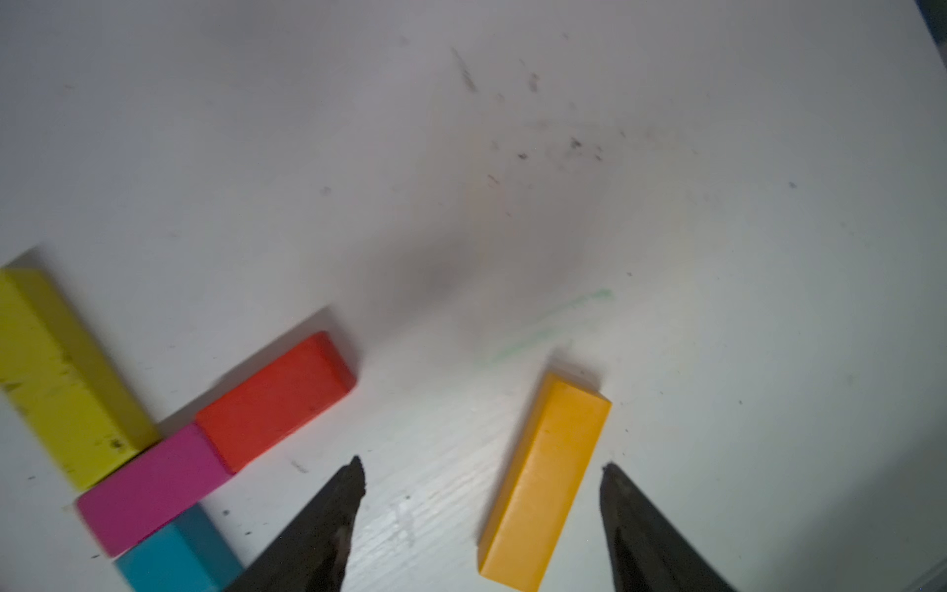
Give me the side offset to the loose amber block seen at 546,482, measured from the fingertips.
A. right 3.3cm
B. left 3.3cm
A

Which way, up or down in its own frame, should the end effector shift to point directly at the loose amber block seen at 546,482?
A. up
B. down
B

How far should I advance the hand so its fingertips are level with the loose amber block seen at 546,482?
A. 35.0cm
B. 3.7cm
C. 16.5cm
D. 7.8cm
B

